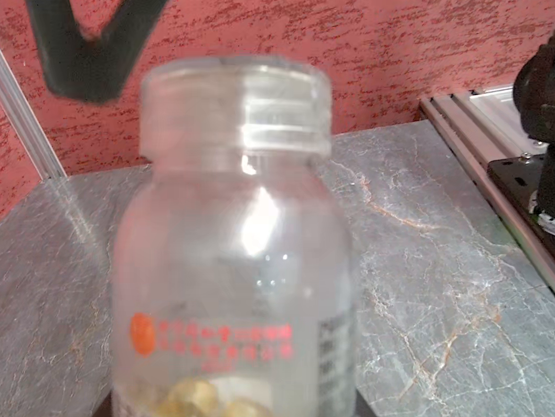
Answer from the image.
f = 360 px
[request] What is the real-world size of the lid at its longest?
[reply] It's 3.6 cm long.
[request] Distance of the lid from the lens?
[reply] 5.9 cm, roughly.
